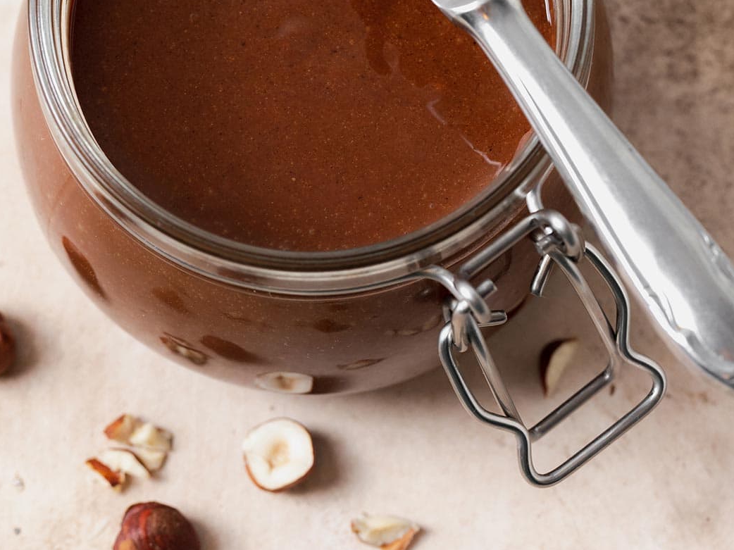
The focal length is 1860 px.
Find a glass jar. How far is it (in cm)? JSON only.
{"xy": [247, 280], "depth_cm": 31.4}
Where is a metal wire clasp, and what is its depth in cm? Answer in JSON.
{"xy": [482, 316], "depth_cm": 31.1}
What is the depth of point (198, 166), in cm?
33.3
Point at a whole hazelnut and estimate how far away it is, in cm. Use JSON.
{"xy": [156, 541], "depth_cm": 36.6}
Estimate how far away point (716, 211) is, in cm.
39.9
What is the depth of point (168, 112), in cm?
33.7
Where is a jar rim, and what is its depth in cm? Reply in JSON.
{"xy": [165, 221], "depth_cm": 31.4}
